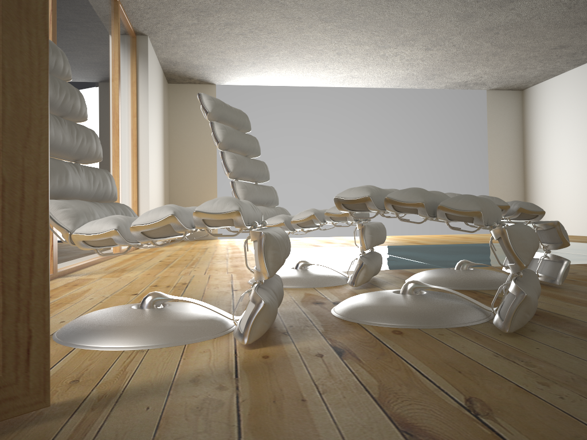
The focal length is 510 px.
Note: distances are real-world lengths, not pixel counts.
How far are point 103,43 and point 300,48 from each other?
9.05ft

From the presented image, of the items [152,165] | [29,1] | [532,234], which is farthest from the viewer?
[152,165]

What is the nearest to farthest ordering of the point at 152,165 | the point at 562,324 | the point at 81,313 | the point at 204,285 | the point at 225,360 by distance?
the point at 225,360 < the point at 562,324 < the point at 81,313 < the point at 204,285 < the point at 152,165

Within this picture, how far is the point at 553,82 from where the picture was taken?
7915 millimetres

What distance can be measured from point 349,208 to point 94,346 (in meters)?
0.85

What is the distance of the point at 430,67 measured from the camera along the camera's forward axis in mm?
7300

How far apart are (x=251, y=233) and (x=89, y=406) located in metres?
0.57

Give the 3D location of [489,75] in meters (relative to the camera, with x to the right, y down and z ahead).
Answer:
(2.99, -1.97, 7.74)

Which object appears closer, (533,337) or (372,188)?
(533,337)

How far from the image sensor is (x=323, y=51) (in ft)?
21.3

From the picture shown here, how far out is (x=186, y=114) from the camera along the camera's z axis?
26.1ft

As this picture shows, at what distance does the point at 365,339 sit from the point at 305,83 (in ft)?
23.2

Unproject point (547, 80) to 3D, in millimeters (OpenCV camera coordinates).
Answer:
(4029, -1975, 8071)

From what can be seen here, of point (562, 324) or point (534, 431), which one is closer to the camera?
point (534, 431)

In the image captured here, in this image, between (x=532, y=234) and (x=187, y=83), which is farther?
(x=187, y=83)

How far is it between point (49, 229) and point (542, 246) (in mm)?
2200

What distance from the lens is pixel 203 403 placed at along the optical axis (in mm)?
924

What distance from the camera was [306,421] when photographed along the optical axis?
2.73ft

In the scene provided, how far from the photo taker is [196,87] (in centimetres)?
799

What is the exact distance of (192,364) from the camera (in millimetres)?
1167

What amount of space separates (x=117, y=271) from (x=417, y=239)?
15.1ft

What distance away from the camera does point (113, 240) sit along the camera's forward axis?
1.34 meters

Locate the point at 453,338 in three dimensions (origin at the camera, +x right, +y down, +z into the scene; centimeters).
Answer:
(43, 36, 137)
